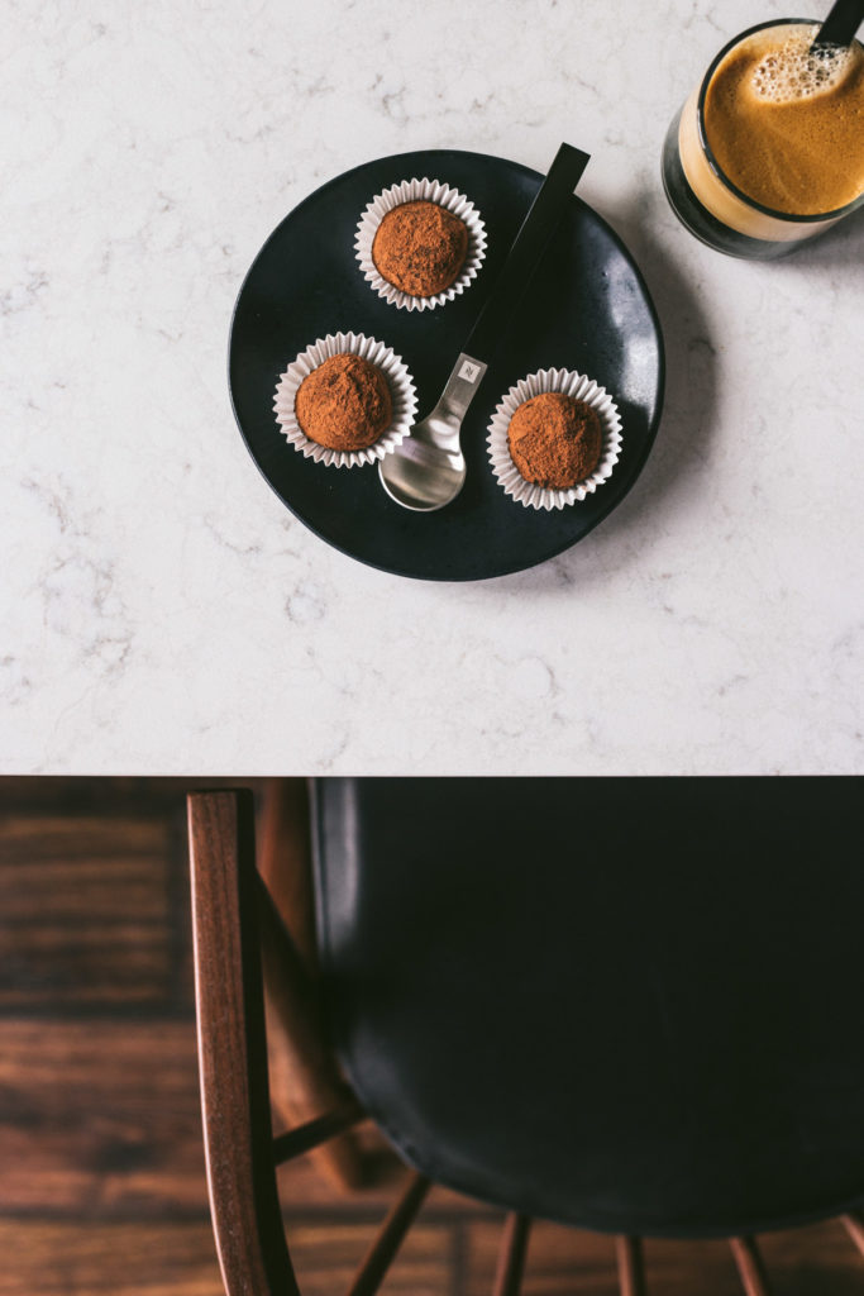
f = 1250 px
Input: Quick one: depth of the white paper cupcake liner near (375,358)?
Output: about 0.452 metres
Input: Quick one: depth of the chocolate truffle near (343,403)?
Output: about 0.434 metres
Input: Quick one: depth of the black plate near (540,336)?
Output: about 0.454 metres
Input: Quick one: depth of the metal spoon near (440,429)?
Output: about 0.450 metres
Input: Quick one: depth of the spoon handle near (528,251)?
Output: about 0.441 metres
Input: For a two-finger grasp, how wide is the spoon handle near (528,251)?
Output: about 0.010 metres
